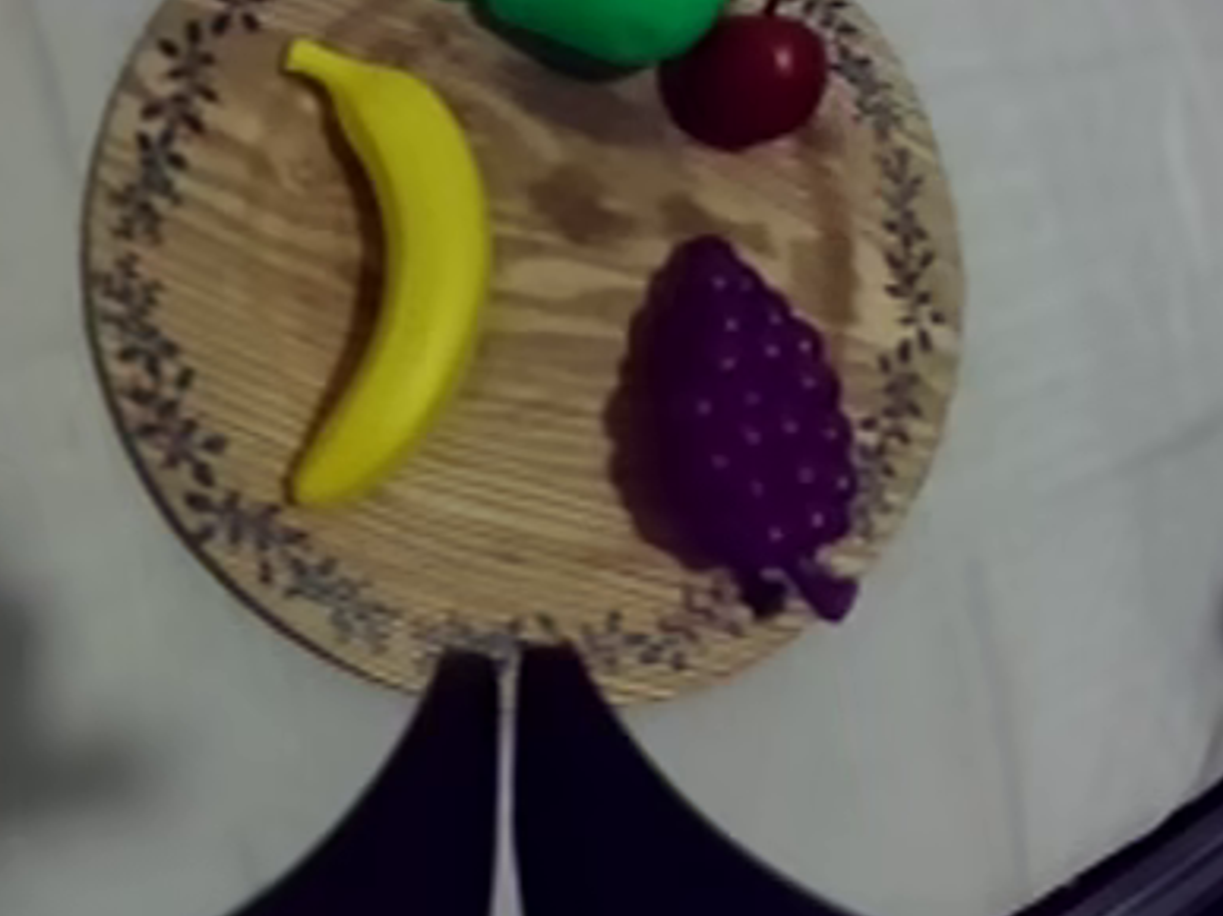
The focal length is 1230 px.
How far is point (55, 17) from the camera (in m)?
0.40
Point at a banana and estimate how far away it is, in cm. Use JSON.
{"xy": [399, 124], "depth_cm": 39.1}
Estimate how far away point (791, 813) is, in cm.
43.6
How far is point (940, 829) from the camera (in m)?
0.45
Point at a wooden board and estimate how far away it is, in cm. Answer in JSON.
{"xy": [494, 554], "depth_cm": 41.3}
